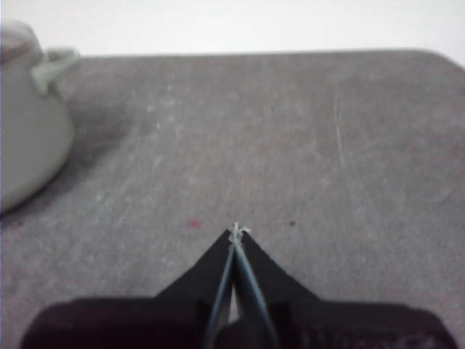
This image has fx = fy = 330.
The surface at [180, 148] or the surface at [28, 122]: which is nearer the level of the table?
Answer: The surface at [180, 148].
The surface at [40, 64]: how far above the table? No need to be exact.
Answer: 118mm.
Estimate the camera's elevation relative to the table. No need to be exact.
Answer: 213mm.
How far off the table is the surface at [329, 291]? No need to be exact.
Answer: 0mm.
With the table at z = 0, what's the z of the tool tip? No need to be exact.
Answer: 112mm.
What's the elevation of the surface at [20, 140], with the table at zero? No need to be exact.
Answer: 70mm.
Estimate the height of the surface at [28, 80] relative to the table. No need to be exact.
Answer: 111mm.
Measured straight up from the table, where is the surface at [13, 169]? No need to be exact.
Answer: 51mm.
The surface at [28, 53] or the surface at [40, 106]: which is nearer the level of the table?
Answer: The surface at [40, 106].
